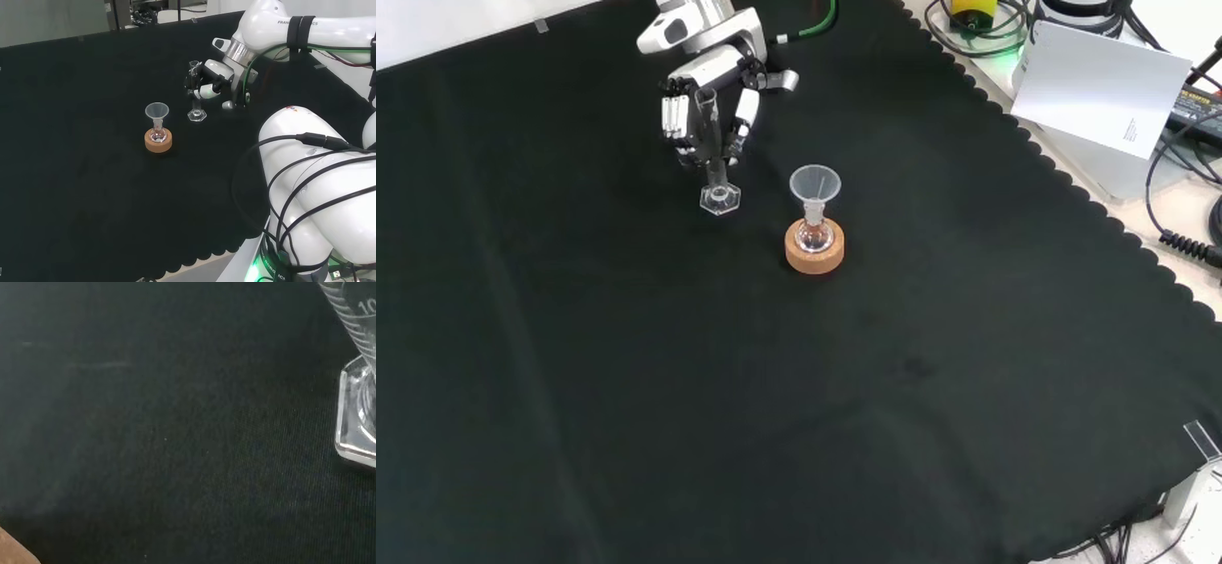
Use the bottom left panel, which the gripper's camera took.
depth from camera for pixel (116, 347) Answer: I'd estimate 0.292 m.
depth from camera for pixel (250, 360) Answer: I'd estimate 0.230 m.
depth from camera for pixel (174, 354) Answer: I'd estimate 0.261 m.
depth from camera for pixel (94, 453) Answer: I'd estimate 0.241 m.
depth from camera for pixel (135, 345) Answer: I'd estimate 0.283 m.
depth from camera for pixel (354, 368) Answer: I'd estimate 0.194 m.
